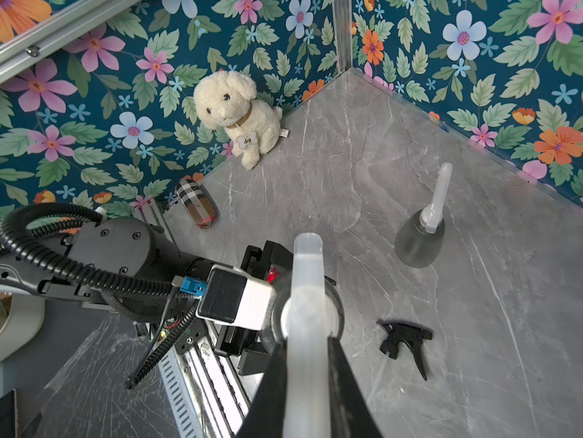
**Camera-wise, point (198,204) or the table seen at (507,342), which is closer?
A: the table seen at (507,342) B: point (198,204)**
A

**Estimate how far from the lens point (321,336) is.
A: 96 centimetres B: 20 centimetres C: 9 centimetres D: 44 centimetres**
C

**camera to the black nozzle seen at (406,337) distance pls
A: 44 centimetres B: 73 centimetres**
A

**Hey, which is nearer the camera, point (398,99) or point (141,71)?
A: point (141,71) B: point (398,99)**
A

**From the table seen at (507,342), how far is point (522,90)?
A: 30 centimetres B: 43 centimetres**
B

